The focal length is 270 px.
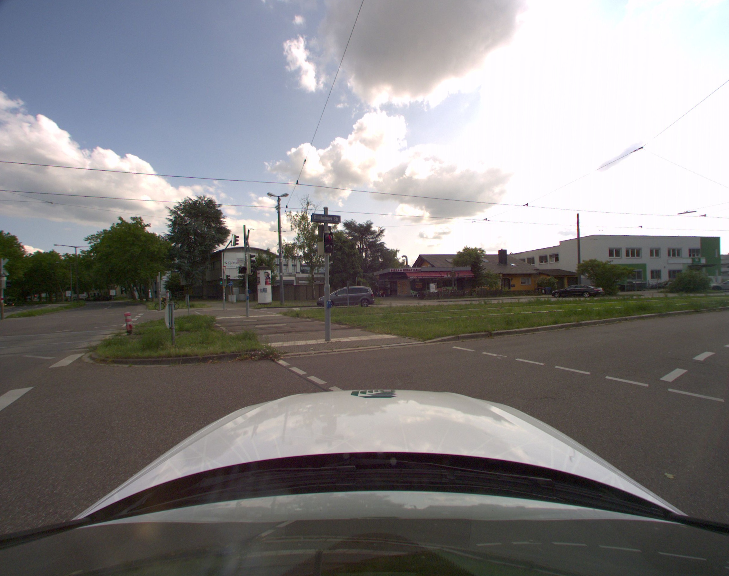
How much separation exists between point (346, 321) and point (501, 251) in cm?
4419

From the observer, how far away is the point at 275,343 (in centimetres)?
717

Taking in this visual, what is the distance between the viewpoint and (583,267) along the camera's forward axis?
33.7 meters

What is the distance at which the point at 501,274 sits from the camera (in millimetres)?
35857

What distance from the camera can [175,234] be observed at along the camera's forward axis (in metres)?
42.9

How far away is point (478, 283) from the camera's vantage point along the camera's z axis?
38.6m

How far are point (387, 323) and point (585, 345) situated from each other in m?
5.88

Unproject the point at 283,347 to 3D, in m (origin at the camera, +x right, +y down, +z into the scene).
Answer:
(-2.11, 1.49, 6.72)

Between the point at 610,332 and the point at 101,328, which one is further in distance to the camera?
the point at 101,328

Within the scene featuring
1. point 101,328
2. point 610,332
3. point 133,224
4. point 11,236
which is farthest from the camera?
point 11,236

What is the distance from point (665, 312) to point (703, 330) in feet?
12.8

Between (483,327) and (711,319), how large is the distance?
904cm

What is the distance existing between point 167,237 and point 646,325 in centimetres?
5546

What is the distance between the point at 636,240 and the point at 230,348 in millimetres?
64004

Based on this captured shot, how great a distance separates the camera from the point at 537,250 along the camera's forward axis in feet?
185

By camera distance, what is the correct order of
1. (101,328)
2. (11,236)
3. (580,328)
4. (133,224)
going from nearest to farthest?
1. (580,328)
2. (101,328)
3. (133,224)
4. (11,236)

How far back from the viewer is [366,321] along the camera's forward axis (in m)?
11.6

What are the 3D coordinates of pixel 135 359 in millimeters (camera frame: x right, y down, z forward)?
(-4859, 1499, 5667)

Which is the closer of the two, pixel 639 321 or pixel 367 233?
pixel 639 321

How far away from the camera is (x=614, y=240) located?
45.6 metres

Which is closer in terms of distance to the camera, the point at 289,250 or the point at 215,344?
the point at 215,344

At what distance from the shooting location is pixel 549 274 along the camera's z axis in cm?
4343

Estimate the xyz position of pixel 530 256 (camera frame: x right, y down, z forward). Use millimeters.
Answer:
(34363, -6378, 58187)
